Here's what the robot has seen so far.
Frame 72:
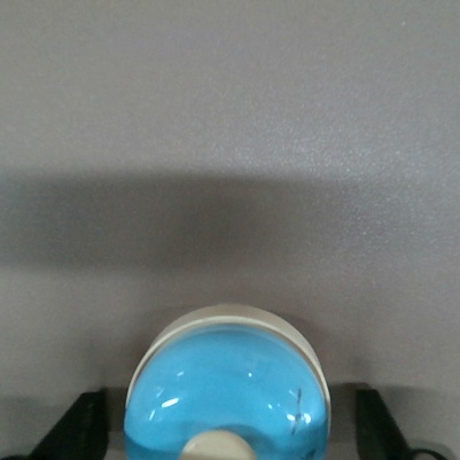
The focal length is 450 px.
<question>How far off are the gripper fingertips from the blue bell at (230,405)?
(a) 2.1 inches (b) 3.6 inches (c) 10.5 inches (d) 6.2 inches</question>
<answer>a</answer>
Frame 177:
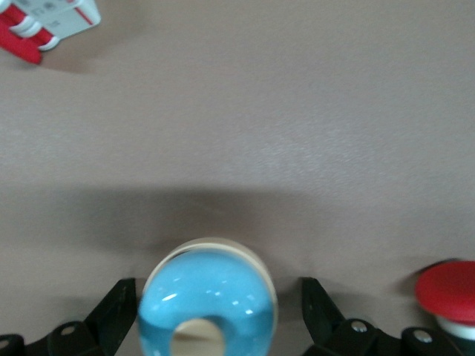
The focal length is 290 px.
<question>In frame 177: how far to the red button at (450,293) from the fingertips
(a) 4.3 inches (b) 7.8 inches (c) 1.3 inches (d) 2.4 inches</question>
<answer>a</answer>
